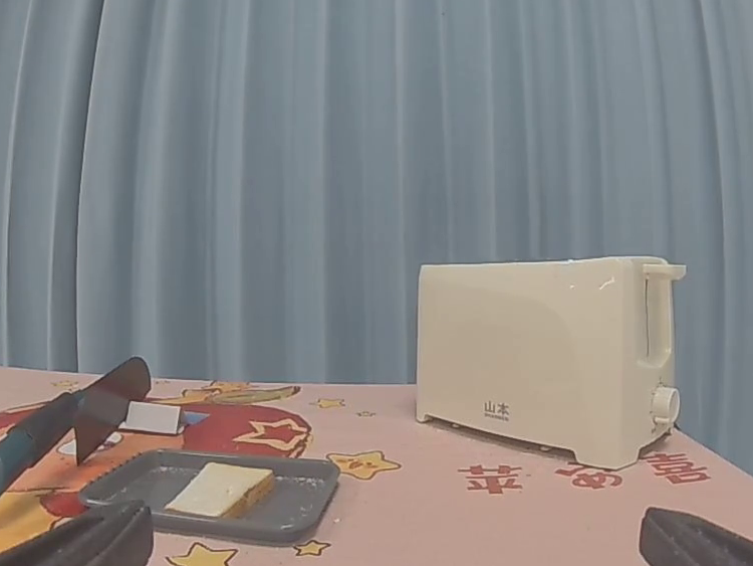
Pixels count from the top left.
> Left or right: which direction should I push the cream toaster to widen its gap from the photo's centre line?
Right
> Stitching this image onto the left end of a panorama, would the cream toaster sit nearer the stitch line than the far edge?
Yes
